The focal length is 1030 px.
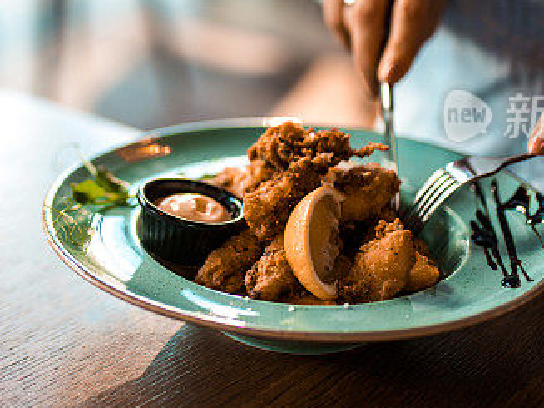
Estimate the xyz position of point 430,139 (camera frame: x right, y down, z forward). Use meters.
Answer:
(0.18, -0.08, 1.21)

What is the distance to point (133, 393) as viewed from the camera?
2.00ft

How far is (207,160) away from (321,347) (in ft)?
0.77

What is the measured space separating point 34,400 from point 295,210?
19 centimetres

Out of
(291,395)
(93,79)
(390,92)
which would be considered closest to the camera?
(291,395)

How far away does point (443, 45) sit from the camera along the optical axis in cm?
117

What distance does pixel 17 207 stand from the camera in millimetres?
829

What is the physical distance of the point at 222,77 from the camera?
144 inches

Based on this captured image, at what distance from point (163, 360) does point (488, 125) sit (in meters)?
0.62

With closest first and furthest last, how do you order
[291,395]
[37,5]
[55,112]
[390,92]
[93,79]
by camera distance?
[291,395] < [390,92] < [55,112] < [93,79] < [37,5]

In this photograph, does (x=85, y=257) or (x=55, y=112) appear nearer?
(x=85, y=257)

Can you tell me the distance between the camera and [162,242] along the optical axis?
0.67 meters

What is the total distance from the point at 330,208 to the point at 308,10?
3.96m

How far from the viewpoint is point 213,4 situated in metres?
4.54

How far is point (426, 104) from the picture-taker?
47.6 inches

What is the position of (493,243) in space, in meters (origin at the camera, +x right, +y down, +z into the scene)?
(0.14, 0.02, 0.68)

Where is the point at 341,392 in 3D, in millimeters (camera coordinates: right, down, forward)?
(40, 110, 627)

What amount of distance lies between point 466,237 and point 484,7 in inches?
18.7

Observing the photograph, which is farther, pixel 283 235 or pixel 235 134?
pixel 235 134

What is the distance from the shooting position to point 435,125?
120cm

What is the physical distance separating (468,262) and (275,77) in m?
3.06

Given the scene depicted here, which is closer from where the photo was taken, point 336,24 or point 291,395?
point 291,395

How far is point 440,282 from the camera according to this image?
2.11 ft
